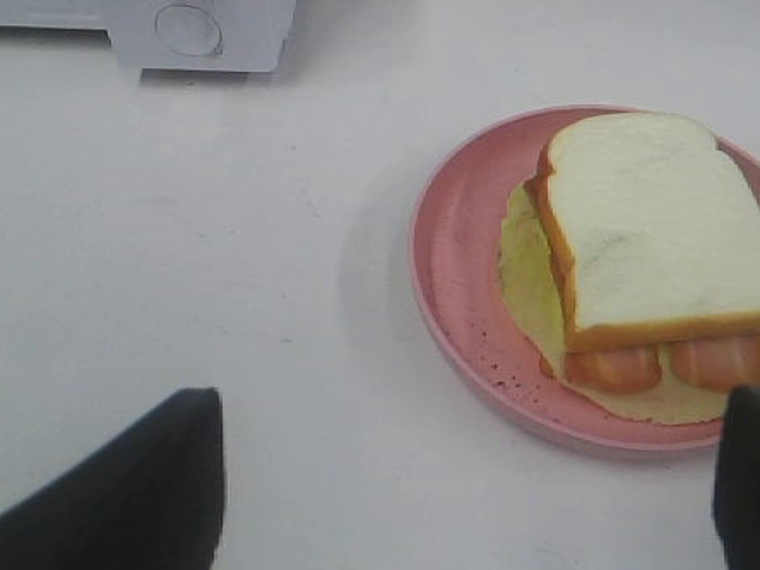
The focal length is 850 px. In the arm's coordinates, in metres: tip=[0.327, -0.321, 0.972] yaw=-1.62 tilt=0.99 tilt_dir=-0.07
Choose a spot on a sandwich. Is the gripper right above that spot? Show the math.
Sandwich: pixel (663, 235)
Spot straight below the gripper: below the image
Error right in the image: about 0.101 m
Error up in the image: about 0.183 m
Image right, in the arm's axes = (cos(yaw), sin(yaw)) = (cos(-1.62), sin(-1.62)) = (-0.049, -0.999)
Image up, in the arm's axes = (-sin(yaw), cos(yaw)) = (0.999, -0.049)
Move = error right * image right + error up * image up = 0.101 * (-0.049, -0.999) + 0.183 * (0.999, -0.049) = (0.178, -0.110) m
Goal = tip + move = (0.327, -0.321) + (0.178, -0.110) = (0.505, -0.431) m
Length of the move = sqrt(0.178^2 + (-0.110)^2) = 0.209 m
Lined up (within 0.02 m)? 0.209 >= 0.02, so no
